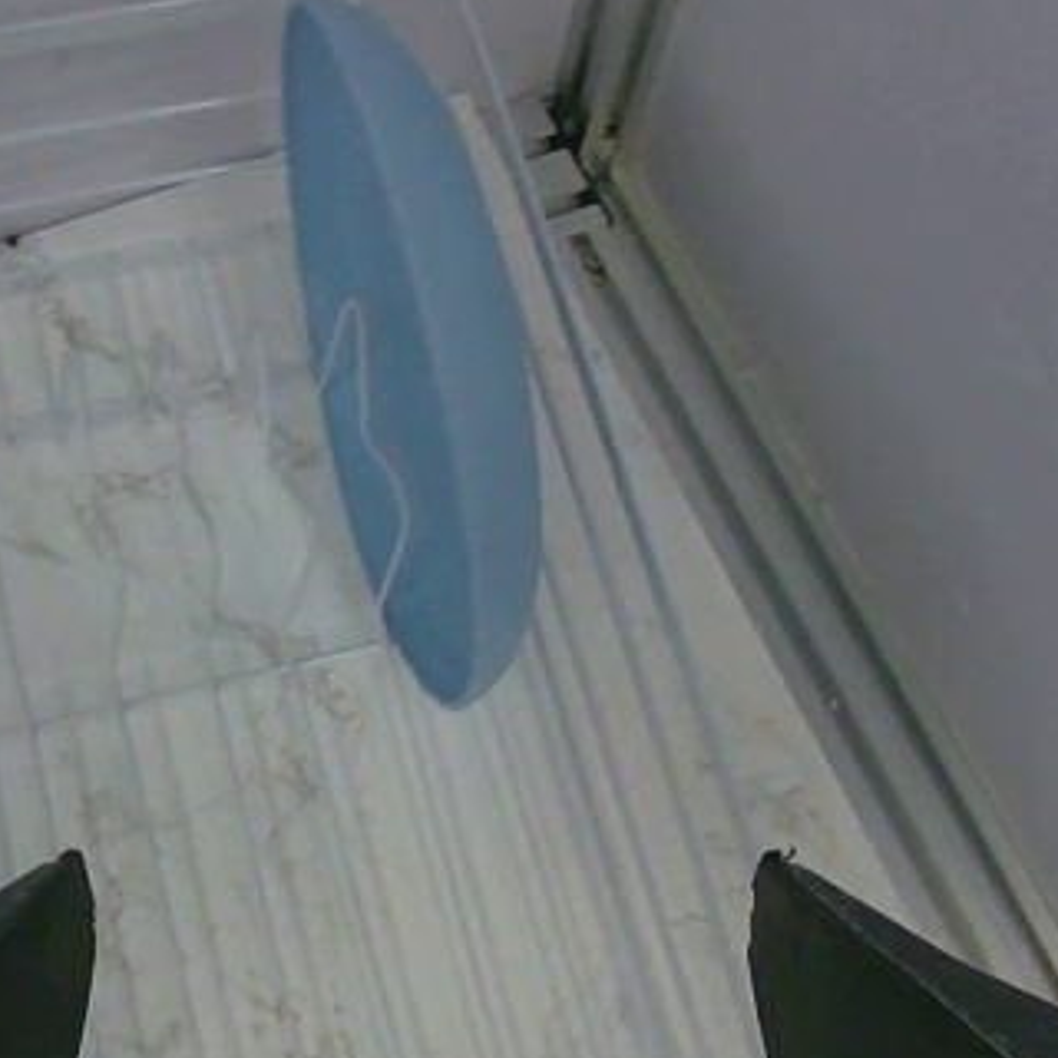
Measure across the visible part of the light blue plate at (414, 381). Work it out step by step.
Actual span ≈ 17.2 cm
Edges: (358, 13), (482, 696)
Span in pixels = √((482 − 358)² + (696 − 13)²) = 694 px
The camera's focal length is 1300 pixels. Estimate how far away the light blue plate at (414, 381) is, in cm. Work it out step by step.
Depth = focal length × actual span ÷ span in pixels = 1300 × 17.2 ÷ 694 = 32.2 cm
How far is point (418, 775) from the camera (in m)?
0.45
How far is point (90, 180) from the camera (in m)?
0.49
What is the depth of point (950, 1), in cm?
37.1
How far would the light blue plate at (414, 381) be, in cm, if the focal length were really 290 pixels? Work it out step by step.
Depth = focal length × actual span ÷ span in pixels = 290 × 17.2 ÷ 694 = 7.2 cm
